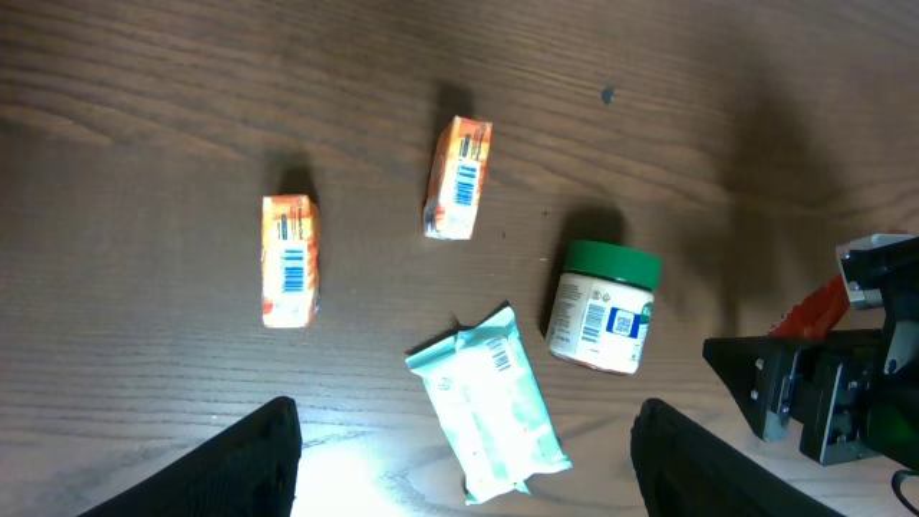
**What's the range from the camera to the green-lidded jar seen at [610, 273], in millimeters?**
Somewhere near 310 mm.

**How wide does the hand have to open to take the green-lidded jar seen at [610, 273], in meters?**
Looks like 0.064 m.

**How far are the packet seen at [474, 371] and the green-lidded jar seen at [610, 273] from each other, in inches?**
Best guess: 4.5 in.

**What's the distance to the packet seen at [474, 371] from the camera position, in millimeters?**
The camera is 327 mm from the packet seen at [474, 371].

